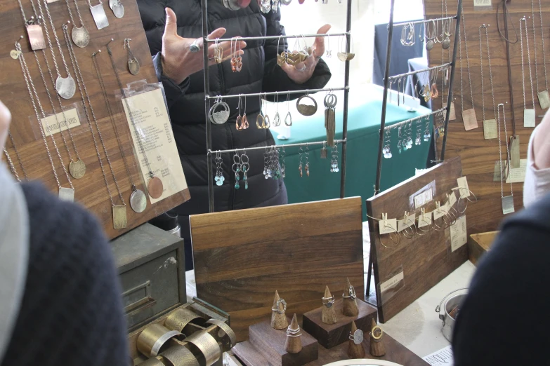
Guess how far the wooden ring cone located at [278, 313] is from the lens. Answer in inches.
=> around 43.1 inches
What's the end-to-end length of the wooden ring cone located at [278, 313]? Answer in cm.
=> around 5.3 centimetres
